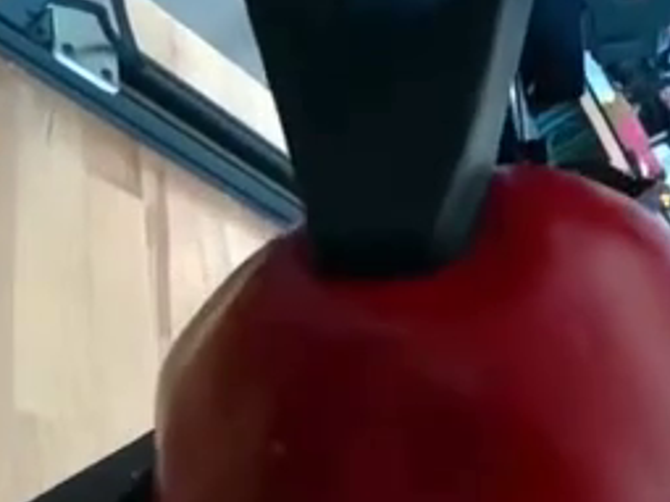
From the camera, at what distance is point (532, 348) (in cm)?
6.8

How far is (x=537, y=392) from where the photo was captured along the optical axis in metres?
0.066

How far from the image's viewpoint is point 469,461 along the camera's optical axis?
2.58 inches

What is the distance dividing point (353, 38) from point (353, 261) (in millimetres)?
20

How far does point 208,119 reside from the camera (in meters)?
0.703

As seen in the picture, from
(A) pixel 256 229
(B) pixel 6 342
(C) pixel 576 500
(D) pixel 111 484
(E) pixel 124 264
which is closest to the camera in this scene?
(C) pixel 576 500

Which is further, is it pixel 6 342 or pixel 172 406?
pixel 6 342

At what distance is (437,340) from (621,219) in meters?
0.022

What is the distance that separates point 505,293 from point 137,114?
584mm

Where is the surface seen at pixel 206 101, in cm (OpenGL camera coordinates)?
(-10.2, 11.9, -71.4)

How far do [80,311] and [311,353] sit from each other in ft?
1.427

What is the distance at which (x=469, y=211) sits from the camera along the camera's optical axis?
0.076 meters

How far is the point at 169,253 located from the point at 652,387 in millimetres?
535

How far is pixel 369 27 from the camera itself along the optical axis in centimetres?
7.9

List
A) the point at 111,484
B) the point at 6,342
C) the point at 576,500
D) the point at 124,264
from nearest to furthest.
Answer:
the point at 576,500 < the point at 111,484 < the point at 6,342 < the point at 124,264

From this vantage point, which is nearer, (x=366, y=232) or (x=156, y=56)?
(x=366, y=232)

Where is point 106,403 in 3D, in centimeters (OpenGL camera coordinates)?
(-12.1, -8.2, -45.9)

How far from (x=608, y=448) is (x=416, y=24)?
4.1 cm

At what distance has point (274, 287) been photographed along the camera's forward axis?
0.078 m

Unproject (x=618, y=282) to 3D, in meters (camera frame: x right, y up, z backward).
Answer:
(0.024, -0.003, -0.072)

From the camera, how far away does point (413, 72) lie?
7.8 cm

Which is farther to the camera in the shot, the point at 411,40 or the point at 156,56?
the point at 156,56

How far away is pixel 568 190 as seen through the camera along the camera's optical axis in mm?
79
